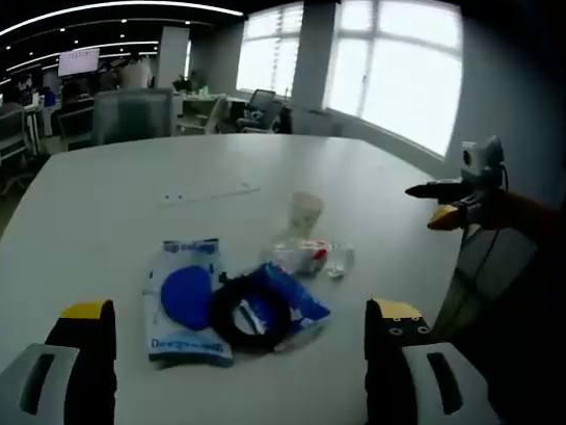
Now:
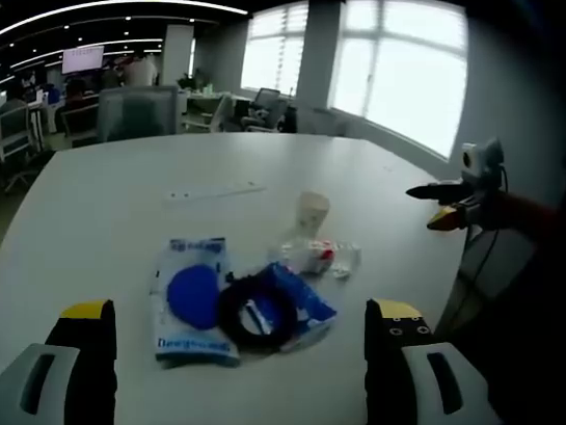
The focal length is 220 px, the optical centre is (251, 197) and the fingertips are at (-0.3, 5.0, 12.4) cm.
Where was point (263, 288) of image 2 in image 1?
[256, 288]
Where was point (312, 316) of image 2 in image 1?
[305, 316]
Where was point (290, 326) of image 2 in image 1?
[283, 326]
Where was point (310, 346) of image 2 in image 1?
[304, 346]
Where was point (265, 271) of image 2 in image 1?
[258, 271]
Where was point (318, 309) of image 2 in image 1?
[312, 308]
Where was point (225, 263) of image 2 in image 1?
[219, 264]
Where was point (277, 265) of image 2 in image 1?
[270, 265]
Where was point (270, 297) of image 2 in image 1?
[263, 297]
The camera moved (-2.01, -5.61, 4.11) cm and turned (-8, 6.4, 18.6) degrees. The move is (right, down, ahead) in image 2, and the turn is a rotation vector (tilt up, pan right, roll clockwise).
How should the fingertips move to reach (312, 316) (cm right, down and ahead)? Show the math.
In image 1: (305, 316)
Lens distortion: significant, but it mostly cancels in the depth
With the camera's turn undone = (305, 316) rotated by (8, -6.4, -18.6) degrees = (305, 259)
Parallax in y = 259 - 316 = -57 px
Pixels from centre = 259 - 197 = 62 px
Depth = (focal length · move down - pixels from centre · move ahead) / parallax = (220 · (-5.61) - 62 · 4.11) / (-57) = (-1234.2 - 254.82) / (-57) = -1489.02 / (-57) = 26.1 cm
Right of the camera ≈ 8.3 cm
Down from the camera ≈ 16.3 cm
From the fingertips = (right, down, depth) - fingertips = (8.3, 16.3, 26.1) - (-0.3, 5.0, 12.4) = (8.6, 11.3, 13.7) cm
Between the fingers? no
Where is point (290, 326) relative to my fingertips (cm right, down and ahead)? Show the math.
In image 1: (283, 326)
Lens distortion: too large to triangulate
Depth ≈ 26.2 cm
Right of the camera ≈ 5.4 cm
Down from the camera ≈ 17.8 cm
From the fingertips = (right, down, depth) - fingertips = (5.4, 17.8, 26.2) - (-0.3, 5.0, 12.4) = (5.7, 12.8, 13.8) cm
Between the fingers? no
